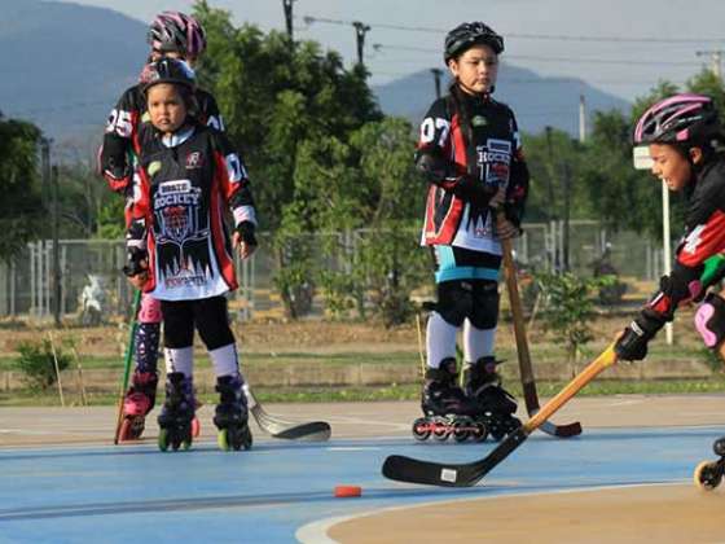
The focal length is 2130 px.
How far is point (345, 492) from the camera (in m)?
8.109
